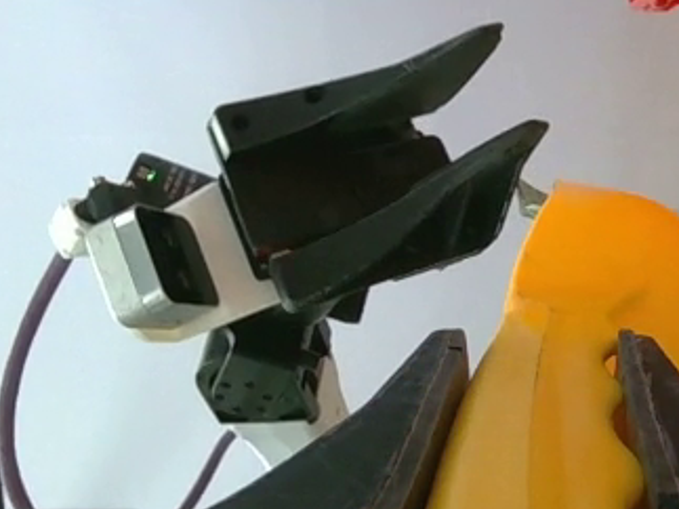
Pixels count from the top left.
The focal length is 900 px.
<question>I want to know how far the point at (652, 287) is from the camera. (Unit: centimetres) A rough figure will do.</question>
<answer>17</answer>
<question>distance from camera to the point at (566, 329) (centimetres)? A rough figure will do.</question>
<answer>15</answer>
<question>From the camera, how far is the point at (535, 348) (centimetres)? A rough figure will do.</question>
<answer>13</answer>
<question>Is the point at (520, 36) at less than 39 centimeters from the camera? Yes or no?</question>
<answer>no</answer>
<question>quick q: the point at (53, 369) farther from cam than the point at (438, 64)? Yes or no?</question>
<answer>yes</answer>
